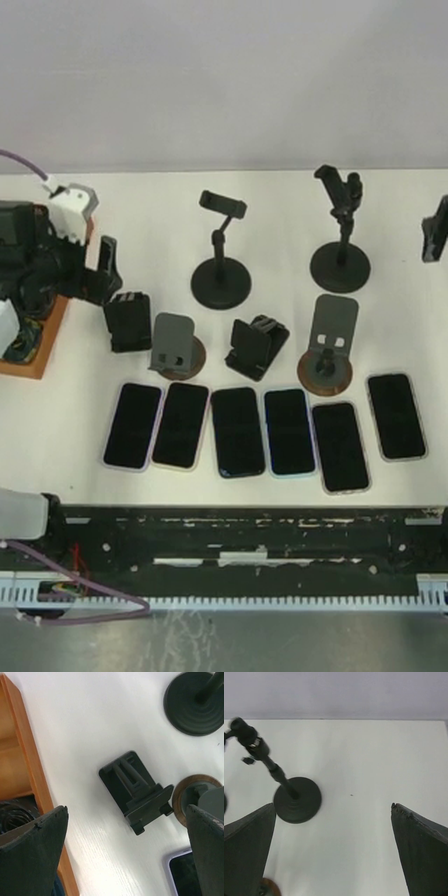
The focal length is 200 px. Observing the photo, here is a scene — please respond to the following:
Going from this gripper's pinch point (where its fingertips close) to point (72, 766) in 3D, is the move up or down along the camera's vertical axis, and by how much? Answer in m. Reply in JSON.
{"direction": "up", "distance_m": 0.048}

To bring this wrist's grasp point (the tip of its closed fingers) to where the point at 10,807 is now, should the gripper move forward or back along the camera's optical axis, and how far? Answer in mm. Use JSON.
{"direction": "forward", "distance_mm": 122}

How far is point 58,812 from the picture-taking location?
0.428 feet

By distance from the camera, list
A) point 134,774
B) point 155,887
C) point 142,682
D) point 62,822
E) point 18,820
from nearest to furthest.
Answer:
1. point 62,822
2. point 134,774
3. point 18,820
4. point 155,887
5. point 142,682

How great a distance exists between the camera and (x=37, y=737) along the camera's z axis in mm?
337

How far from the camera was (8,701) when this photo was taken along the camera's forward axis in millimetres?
290

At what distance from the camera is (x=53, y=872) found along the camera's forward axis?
12.2cm

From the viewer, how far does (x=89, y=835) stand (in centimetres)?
32.4

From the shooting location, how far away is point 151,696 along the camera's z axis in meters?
0.335

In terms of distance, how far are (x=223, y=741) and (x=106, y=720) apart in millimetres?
201

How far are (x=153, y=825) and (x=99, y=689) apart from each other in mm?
242

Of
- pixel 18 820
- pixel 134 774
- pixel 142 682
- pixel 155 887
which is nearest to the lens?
pixel 134 774

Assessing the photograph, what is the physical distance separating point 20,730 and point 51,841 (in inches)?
8.71

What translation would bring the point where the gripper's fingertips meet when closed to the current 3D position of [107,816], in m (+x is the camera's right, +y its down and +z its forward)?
(-0.017, 0.033, 0.176)

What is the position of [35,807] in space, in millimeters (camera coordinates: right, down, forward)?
(-100, 31, 275)

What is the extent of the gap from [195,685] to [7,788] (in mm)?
344

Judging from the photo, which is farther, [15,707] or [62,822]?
[15,707]

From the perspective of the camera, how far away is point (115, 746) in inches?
13.06

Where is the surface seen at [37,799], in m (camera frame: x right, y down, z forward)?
(-0.100, 0.020, 0.280)

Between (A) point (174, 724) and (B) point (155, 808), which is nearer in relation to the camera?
(B) point (155, 808)

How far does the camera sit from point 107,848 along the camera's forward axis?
0.322m

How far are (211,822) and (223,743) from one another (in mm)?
277

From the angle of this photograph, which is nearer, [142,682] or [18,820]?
[18,820]

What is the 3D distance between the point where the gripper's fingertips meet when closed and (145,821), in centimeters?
17.4

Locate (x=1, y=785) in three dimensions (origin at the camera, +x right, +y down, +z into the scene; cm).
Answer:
(-17.1, 0.2, 33.0)

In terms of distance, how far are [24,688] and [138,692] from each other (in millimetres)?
188

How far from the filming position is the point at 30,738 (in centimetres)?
32.3
